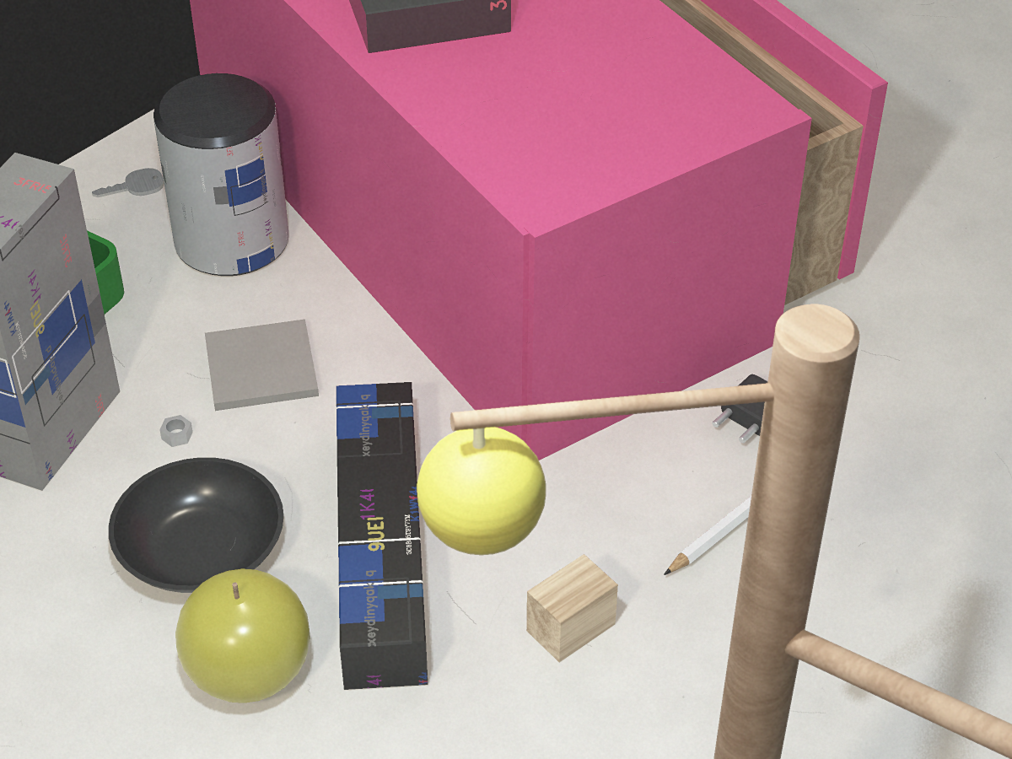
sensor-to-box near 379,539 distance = 98.1 centimetres
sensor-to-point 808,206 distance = 109.9 centimetres
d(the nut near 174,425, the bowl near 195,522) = 7.8 centimetres
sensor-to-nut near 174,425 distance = 108.6 centimetres
